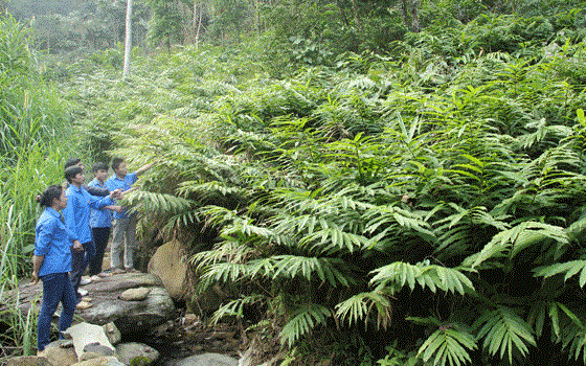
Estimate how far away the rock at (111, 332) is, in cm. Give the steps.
Endpoints: (107, 322), (118, 343)
True size ≈ 27.9 cm
Apparent size = √((118 − 107)² + (343 − 322)²) = 24 px
Focal length ≈ 380 px
Distance = focal length × true size ÷ apparent size = 380 × 27.9 ÷ 24 = 441.8 cm
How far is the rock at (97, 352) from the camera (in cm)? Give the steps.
Endpoints: (79, 358), (114, 352)
True size ≈ 37.8 cm
Apparent size = √((114 − 79)² + (358 − 352)²) = 36 px
Distance = focal length × true size ÷ apparent size = 380 × 37.8 ÷ 36 = 399.0 cm
